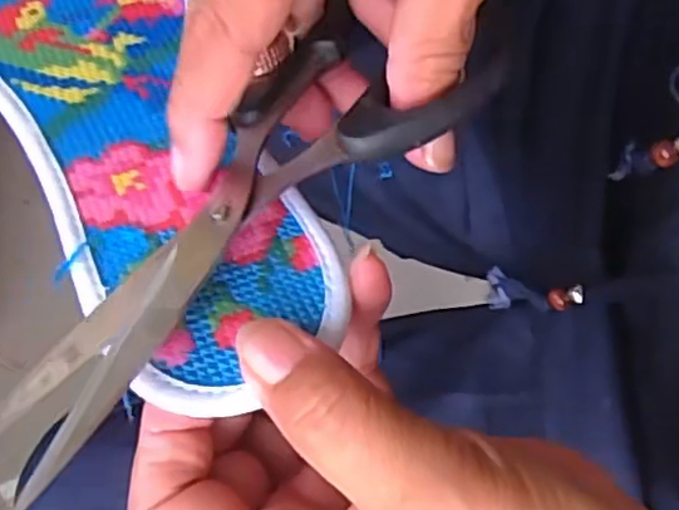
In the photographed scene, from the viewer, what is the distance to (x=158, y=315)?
0.551 feet

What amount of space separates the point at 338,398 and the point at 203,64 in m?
0.08

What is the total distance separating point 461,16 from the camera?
184 mm

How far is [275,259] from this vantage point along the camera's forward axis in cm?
19.1

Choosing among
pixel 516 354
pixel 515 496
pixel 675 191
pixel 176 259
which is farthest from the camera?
pixel 516 354

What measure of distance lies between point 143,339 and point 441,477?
70 millimetres

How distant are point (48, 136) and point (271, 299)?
0.08 meters

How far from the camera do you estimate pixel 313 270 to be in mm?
189

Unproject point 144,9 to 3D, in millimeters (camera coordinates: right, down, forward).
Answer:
(-64, -80, 263)

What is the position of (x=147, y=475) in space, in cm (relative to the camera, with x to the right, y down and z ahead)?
(-4.2, 4.9, 16.8)

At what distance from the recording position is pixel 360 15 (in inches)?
9.03

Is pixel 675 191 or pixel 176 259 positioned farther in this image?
pixel 675 191

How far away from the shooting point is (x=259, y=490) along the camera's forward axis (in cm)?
18.2

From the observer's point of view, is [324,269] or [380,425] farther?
[324,269]

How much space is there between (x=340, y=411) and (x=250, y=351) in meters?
0.03

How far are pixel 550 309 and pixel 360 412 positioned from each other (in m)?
0.19

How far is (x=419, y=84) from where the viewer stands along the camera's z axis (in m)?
0.19

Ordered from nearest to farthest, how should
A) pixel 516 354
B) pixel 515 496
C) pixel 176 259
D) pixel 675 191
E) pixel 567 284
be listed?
pixel 515 496 < pixel 176 259 < pixel 675 191 < pixel 567 284 < pixel 516 354

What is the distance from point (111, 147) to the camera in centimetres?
21.3

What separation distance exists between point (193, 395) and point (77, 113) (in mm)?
99

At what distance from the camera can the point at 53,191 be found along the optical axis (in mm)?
202

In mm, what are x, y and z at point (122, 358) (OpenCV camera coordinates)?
(-45, 22, 160)

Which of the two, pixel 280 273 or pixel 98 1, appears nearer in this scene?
pixel 280 273
